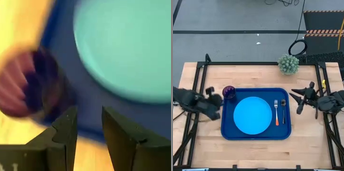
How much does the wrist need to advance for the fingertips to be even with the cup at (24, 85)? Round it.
roughly 7 cm

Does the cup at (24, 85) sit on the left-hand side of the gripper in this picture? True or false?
true

